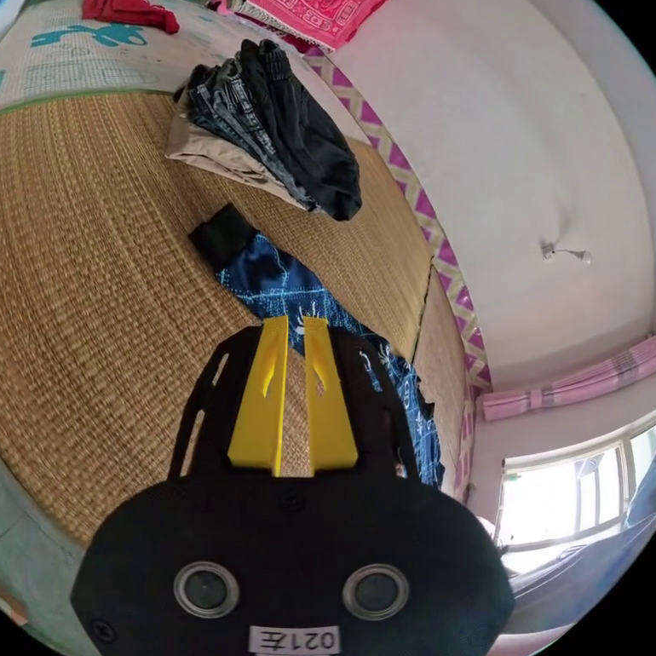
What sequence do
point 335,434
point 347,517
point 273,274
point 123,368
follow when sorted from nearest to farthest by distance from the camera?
point 347,517 < point 335,434 < point 123,368 < point 273,274

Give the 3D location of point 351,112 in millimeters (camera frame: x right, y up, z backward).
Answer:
(210, 1460, -1241)

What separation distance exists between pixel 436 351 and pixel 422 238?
830mm

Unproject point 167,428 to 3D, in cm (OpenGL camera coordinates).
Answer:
(-16.8, -11.2, -20.9)

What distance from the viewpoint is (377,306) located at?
2.192ft

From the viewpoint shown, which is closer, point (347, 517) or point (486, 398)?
point (347, 517)

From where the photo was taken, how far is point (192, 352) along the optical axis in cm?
25.4

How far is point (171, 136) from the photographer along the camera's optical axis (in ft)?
0.787

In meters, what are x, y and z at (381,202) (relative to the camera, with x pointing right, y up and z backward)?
(0.257, 0.568, -1.007)

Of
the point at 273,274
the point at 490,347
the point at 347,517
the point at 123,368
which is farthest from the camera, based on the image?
the point at 490,347

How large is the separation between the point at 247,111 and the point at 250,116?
0.010 metres

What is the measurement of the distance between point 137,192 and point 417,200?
1.681 m

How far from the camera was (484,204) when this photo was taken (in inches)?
51.00

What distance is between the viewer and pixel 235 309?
0.313m

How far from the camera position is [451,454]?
1039 mm

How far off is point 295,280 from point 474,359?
212.7cm

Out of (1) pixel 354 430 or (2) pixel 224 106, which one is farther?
(2) pixel 224 106

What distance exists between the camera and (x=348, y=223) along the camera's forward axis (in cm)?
66.0

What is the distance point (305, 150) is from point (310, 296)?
27.1 cm

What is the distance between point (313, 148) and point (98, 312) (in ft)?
1.436

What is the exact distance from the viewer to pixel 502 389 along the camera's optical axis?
1973 mm

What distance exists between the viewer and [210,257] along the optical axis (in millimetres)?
281
